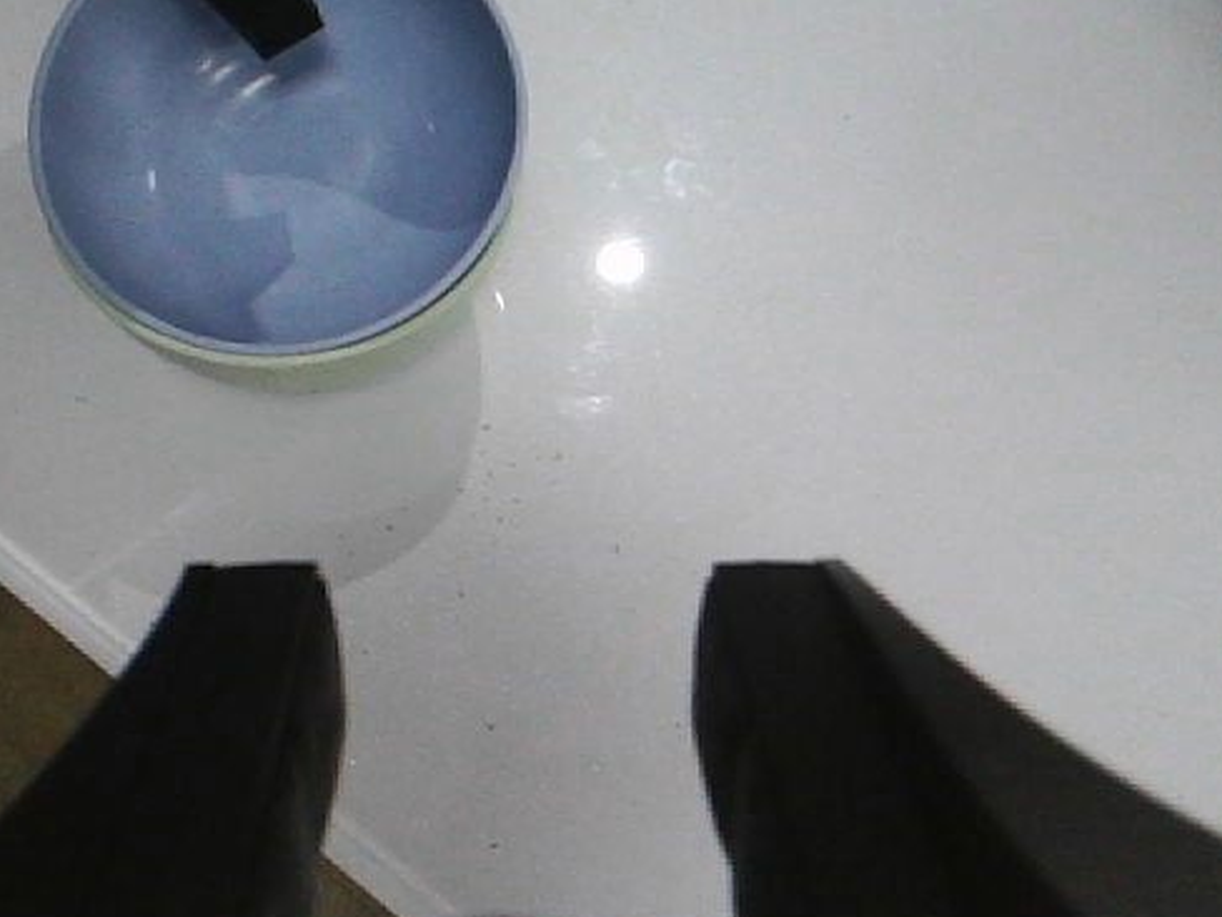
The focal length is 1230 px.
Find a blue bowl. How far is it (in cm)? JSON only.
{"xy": [254, 209], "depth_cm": 38.2}
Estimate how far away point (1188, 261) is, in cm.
41.2
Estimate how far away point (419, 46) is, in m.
0.37
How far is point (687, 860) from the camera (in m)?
0.32
